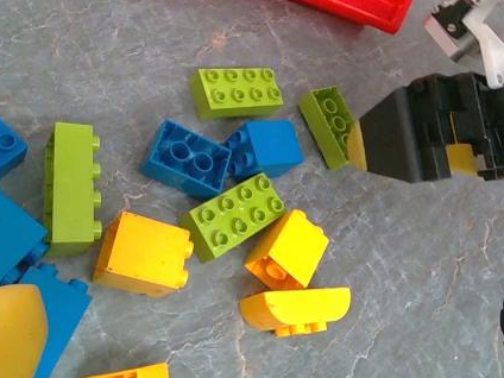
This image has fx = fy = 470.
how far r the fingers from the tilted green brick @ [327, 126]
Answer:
28 centimeters.
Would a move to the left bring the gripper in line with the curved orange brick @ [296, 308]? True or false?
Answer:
False.
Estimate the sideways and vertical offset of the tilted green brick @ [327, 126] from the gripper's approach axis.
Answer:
Right by 4 centimeters, then down by 8 centimeters.
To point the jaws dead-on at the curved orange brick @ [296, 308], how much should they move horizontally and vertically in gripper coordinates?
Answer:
Right by 2 centimeters, then down by 14 centimeters.
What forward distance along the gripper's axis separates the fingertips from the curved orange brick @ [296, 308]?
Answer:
13 centimeters.
